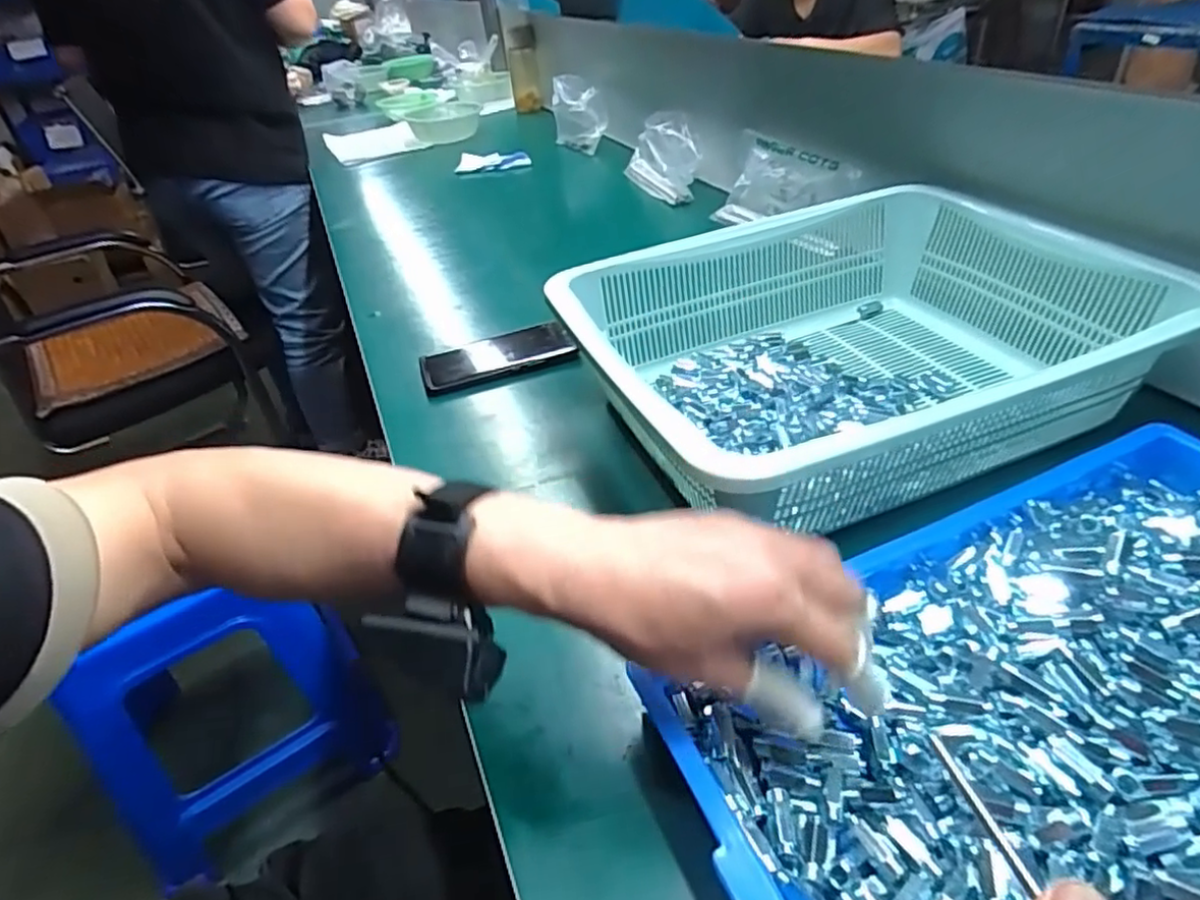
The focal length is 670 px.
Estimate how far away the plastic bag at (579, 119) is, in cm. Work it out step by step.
Edges: (579, 76), (579, 151)
Physical size ≈ 15.5 cm
Apparent size = 151 − 76 = 75 px
Distance from the camera = focal length × physical size ÷ apparent size = 670 × 15.5 ÷ 75 = 138.5 cm
